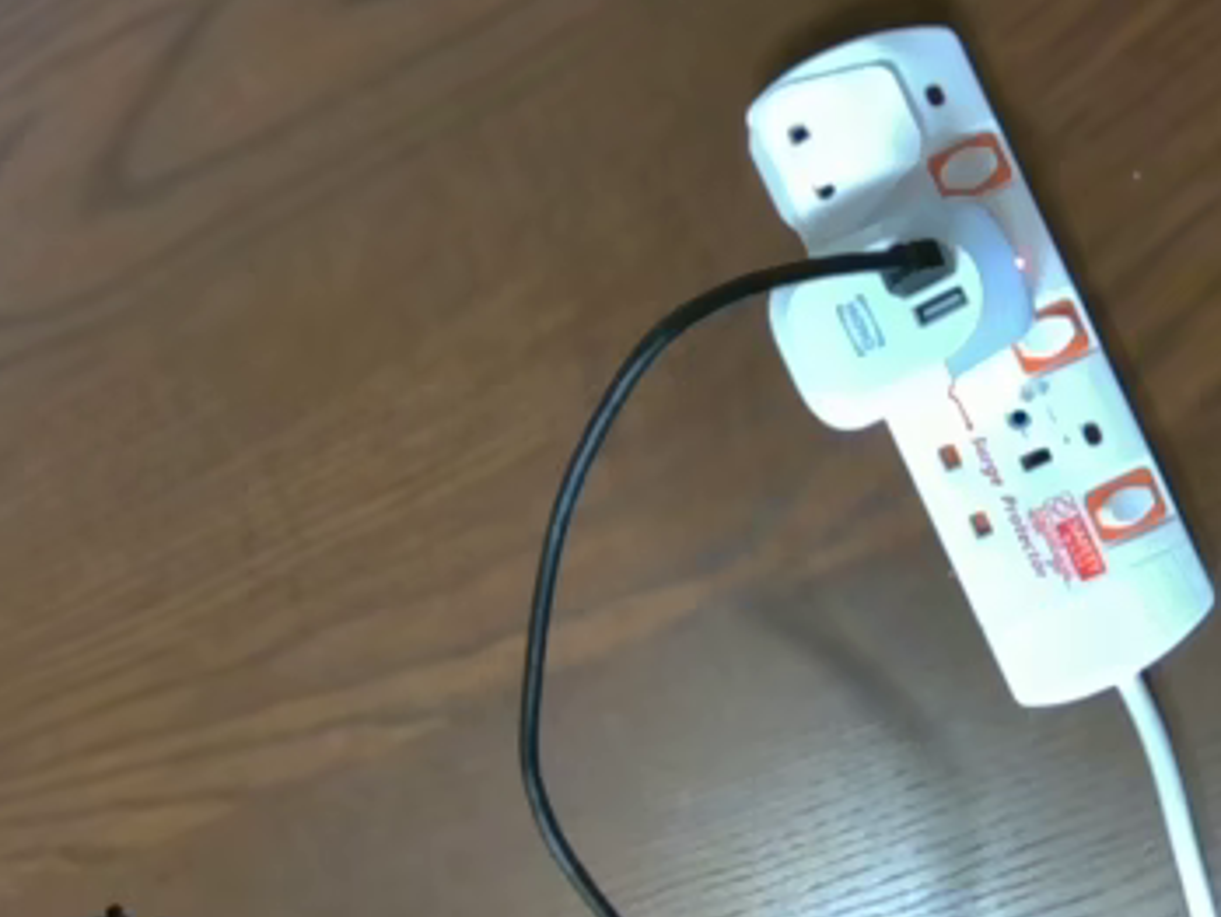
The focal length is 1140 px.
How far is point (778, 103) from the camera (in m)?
0.338
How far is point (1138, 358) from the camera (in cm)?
34.7
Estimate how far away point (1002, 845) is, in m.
0.378
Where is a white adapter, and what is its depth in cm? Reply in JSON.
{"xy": [879, 141], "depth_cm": 32.9}
